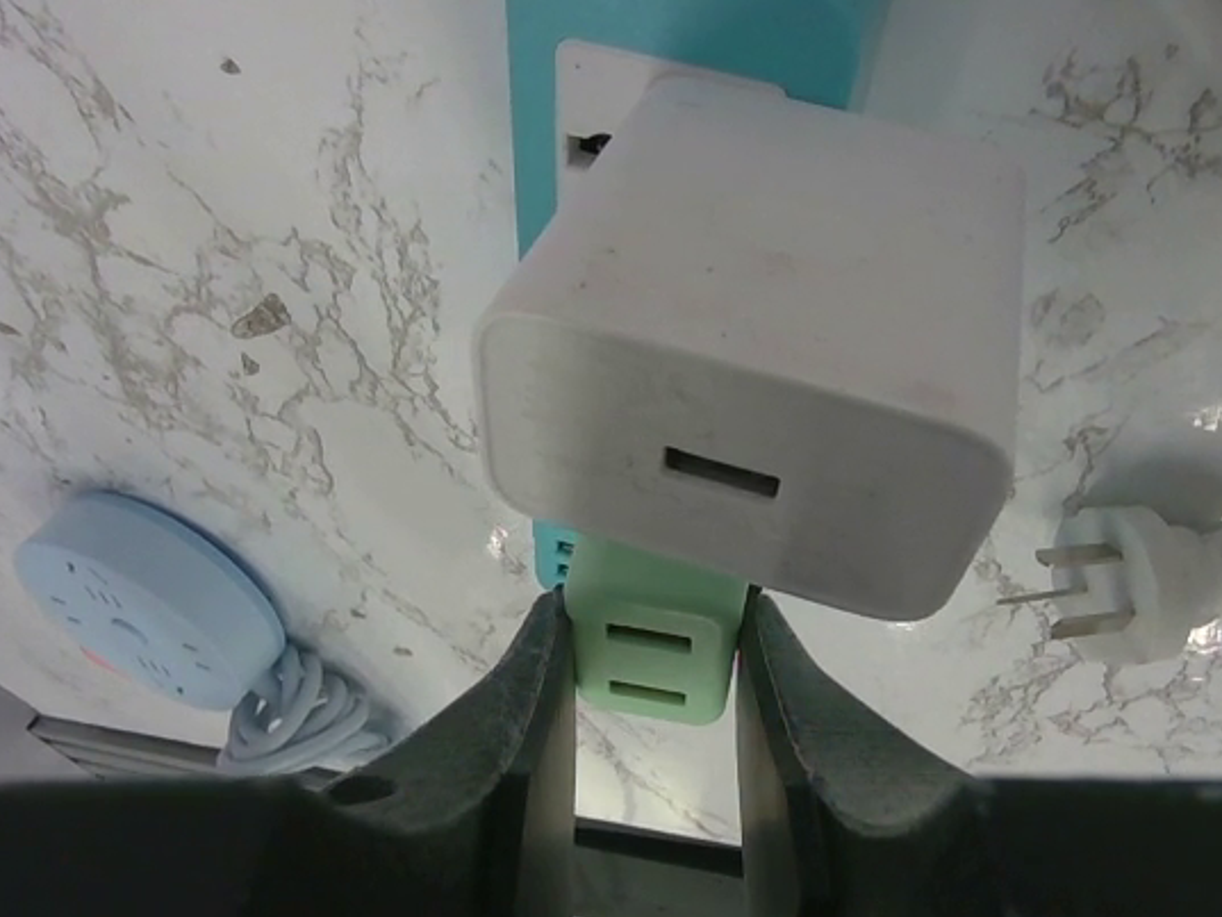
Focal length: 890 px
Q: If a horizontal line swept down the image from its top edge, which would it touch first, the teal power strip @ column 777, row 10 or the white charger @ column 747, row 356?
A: the teal power strip
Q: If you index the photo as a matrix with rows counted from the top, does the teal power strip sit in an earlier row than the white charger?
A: yes
